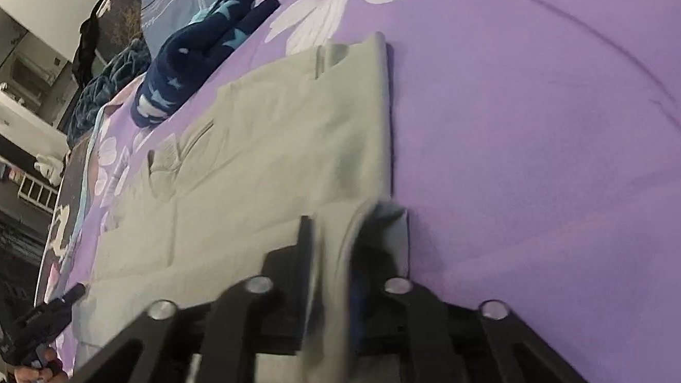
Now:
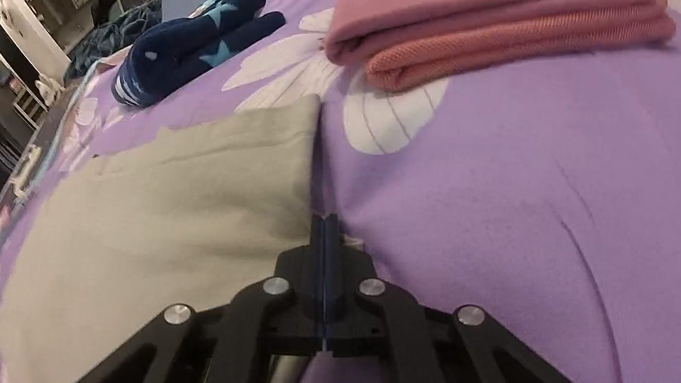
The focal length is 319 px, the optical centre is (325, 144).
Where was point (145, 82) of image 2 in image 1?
[184, 74]
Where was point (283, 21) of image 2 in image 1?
[277, 4]
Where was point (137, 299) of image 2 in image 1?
[262, 173]
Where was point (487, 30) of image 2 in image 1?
out of view
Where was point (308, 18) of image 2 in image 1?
out of view
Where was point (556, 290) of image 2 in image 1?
[513, 10]
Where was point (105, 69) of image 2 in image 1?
[114, 109]
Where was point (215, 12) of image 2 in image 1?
[222, 8]
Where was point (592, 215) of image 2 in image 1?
out of view
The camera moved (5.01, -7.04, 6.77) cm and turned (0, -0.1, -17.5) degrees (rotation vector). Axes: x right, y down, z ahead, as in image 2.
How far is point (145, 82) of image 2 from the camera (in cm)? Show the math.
Match in image 1: (184, 74)
Lens distortion: too large to triangulate
Depth by eye ≈ 30.1 cm
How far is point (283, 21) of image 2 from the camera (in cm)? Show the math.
Match in image 1: (277, 4)
Lens distortion: too large to triangulate
Depth by eye ≈ 37.8 cm
